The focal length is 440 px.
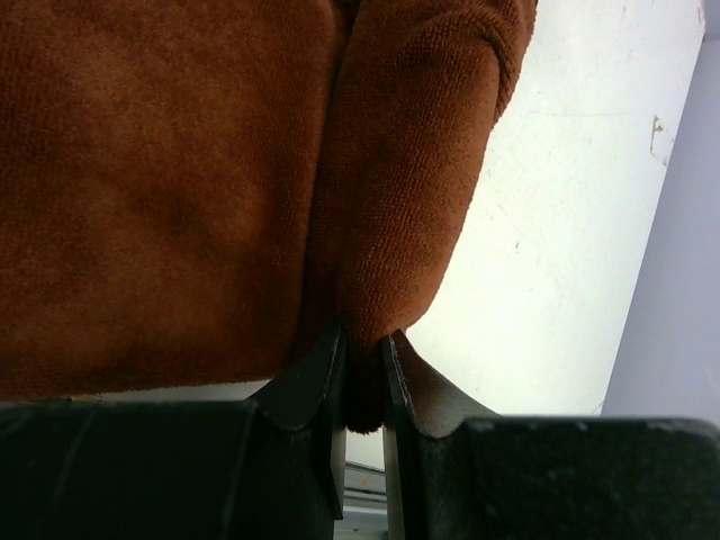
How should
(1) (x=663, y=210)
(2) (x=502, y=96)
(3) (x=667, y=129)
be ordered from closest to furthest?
(2) (x=502, y=96) < (3) (x=667, y=129) < (1) (x=663, y=210)

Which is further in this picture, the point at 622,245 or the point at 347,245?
the point at 622,245

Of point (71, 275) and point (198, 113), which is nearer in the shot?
point (71, 275)

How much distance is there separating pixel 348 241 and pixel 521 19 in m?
0.090

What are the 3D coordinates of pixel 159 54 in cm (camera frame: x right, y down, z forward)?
(-5.6, -5.9, 11.7)

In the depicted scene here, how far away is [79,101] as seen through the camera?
0.101 metres

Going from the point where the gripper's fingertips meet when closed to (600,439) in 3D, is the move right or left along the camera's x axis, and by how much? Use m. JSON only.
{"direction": "right", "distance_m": 0.019}

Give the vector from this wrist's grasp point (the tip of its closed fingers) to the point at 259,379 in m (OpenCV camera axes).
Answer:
(-0.037, 0.018, 0.003)

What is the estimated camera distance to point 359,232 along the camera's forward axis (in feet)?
0.429

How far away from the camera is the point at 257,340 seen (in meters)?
0.147

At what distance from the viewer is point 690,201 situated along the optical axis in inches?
23.28

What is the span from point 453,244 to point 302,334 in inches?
2.37

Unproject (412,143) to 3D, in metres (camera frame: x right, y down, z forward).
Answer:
(0.013, -0.040, 0.131)

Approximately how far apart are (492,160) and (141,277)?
0.711 ft

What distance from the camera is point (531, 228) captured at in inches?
12.55

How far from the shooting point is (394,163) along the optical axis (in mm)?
132

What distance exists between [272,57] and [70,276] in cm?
9.0

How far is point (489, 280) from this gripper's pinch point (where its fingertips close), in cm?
15.8

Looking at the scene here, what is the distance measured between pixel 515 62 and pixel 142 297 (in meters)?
0.134

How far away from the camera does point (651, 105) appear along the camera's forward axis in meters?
0.491

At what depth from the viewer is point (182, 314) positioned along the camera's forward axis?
0.126 meters

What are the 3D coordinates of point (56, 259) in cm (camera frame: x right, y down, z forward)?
(-7.0, -0.4, 9.8)

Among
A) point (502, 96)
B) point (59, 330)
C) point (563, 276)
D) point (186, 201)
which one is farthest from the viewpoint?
point (563, 276)

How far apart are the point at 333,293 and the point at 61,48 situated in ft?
0.304

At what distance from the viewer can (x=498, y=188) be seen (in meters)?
0.279

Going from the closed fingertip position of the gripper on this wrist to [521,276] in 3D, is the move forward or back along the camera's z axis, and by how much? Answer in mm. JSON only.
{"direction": "forward", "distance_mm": 167}

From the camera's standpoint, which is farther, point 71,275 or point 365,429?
point 365,429
